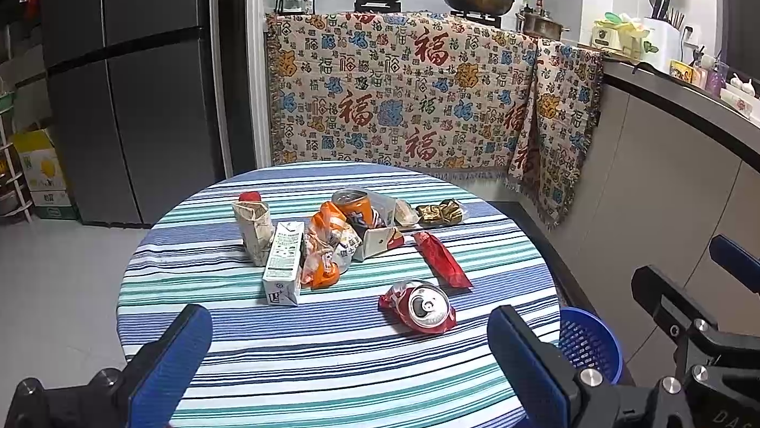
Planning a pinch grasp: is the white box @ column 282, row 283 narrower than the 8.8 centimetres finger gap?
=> Yes.
